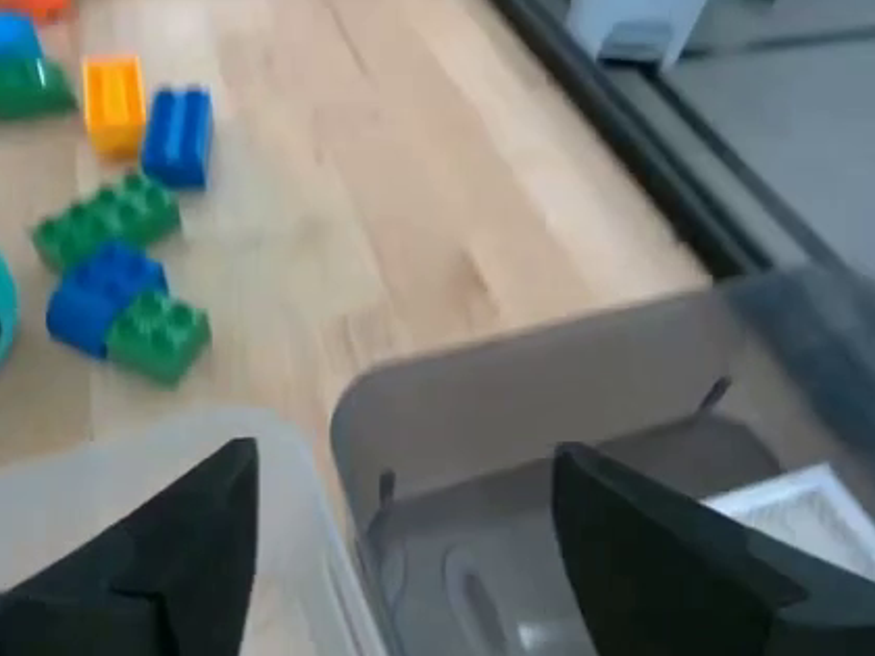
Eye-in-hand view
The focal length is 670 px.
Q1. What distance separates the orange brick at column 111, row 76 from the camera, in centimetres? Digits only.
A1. 38.9

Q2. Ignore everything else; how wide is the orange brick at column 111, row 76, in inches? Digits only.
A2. 1.3

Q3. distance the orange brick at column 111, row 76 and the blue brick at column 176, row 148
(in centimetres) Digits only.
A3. 8.1

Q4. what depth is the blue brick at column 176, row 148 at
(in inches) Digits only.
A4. 13.8

